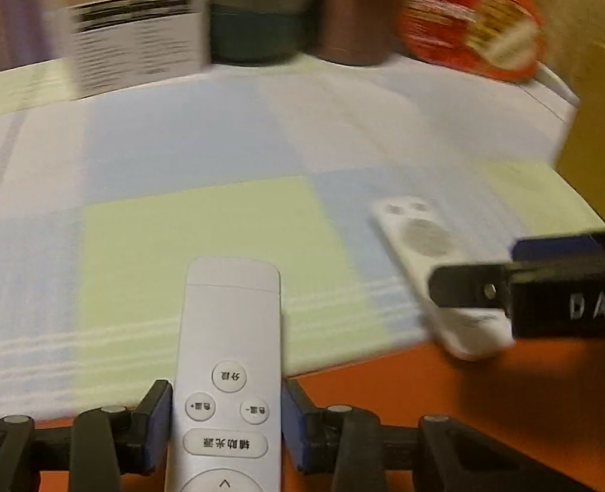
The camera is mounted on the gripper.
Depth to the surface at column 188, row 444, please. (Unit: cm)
~12.7 cm
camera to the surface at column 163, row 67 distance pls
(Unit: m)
~0.385 m
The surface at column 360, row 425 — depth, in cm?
~9.3 cm
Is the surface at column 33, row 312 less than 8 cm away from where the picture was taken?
nope
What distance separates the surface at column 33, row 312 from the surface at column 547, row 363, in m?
~0.270 m
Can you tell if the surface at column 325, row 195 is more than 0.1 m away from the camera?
yep
